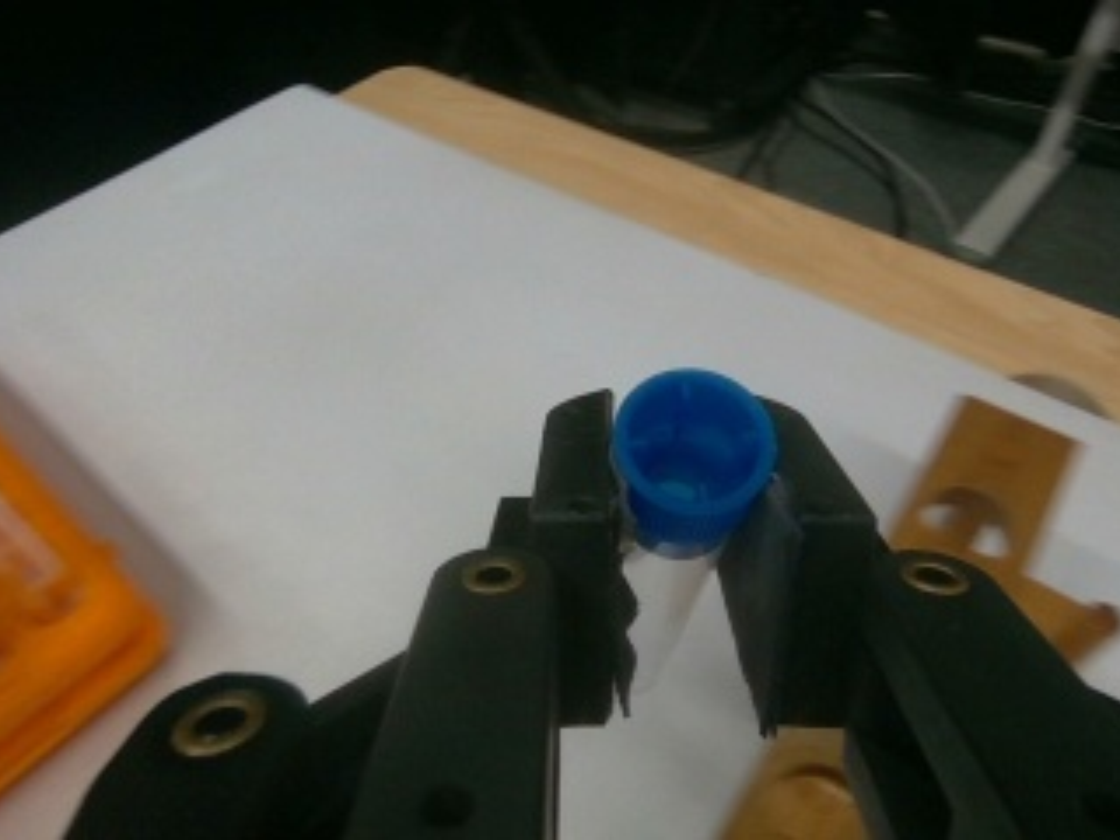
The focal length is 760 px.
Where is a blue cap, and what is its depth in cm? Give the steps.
Location: (694, 432)
Opposite edges: (694, 372), (694, 547)
Size in pixels = 547 - 372 = 175 px
Real size ≈ 2.0 cm
Depth = focal length × real size / size in pixels = 760 × 2.0 / 175 = 8.7 cm
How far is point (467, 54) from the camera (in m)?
1.52
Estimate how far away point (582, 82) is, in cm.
159.7
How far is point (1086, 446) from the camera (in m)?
0.32
